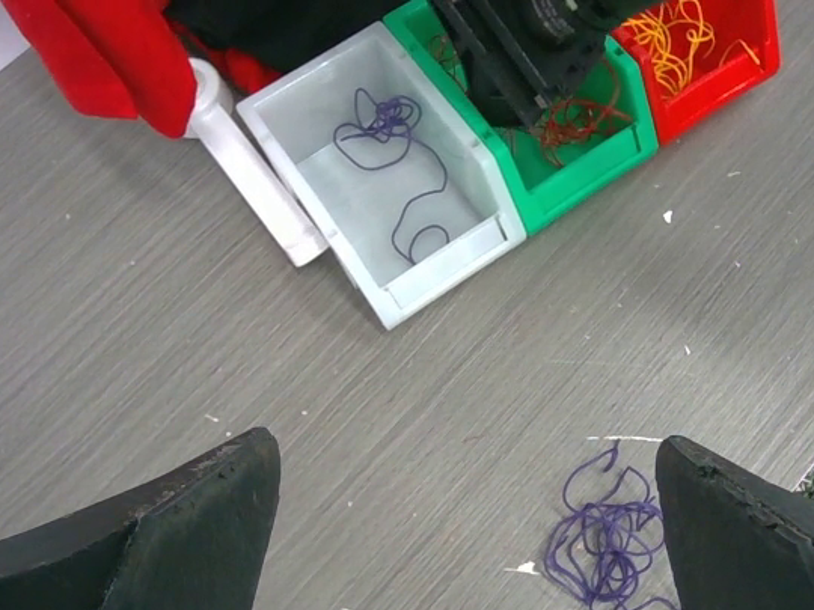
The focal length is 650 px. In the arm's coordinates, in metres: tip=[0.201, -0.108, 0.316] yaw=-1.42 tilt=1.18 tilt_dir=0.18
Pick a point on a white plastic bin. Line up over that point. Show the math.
White plastic bin: at (354, 199)
Where the gripper would land: (498, 529)
Gap right in the picture ≈ -0.109 m
Gap up in the picture ≈ 0.247 m
Picture right, in the arm's axes = (cos(yaw), sin(yaw)) = (cos(-1.42), sin(-1.42)) = (0.150, -0.989)
Picture up, in the arm's axes = (-sin(yaw), cos(yaw)) = (0.989, 0.150)
Move = gap right · picture right + gap up · picture up = -0.109 · (0.150, -0.989) + 0.247 · (0.989, 0.150) = (0.228, 0.145) m
Goal = tip + move = (0.201, -0.108) + (0.228, 0.145) = (0.429, 0.037) m
Distance to move = √(0.228² + 0.145²) = 0.270 m
Lined up already (within 0.02 m)? 0.270 ≥ 0.02, so no
